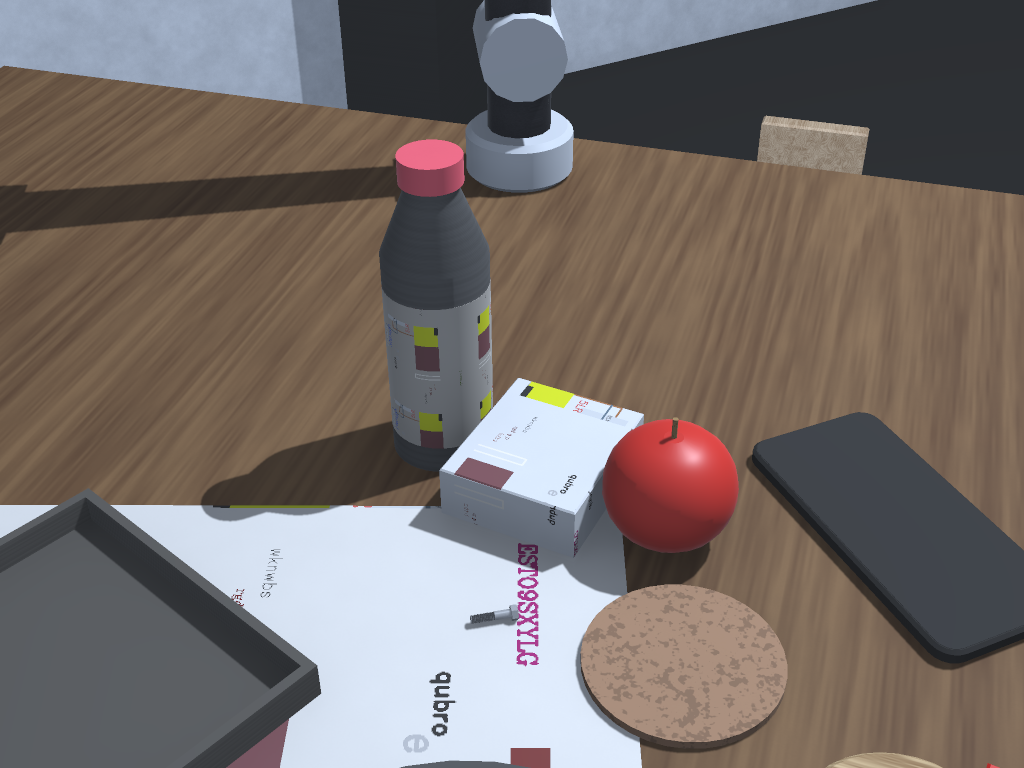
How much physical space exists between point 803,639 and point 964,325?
27.7 cm

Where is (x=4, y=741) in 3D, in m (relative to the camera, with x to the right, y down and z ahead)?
(-0.199, 0.140, 0.499)

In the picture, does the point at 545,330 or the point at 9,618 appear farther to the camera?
the point at 545,330

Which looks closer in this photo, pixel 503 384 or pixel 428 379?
pixel 428 379

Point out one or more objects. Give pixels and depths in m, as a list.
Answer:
- bolt (496,615): 0.549 m
- bottle (435,307): 0.576 m

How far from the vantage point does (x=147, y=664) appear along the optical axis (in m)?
0.530

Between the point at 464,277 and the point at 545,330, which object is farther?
the point at 545,330

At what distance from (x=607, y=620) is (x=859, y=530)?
0.426 ft

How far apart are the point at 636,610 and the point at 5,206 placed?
1.806 feet

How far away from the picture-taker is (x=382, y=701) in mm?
517

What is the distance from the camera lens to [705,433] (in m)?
0.571

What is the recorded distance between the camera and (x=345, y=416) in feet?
2.202

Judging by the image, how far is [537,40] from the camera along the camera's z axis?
812mm

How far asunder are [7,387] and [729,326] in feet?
1.333

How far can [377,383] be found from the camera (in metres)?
0.695

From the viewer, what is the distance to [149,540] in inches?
22.44

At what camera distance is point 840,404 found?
67.6cm

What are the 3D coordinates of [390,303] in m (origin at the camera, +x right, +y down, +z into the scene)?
(-0.056, -0.037, 0.587)
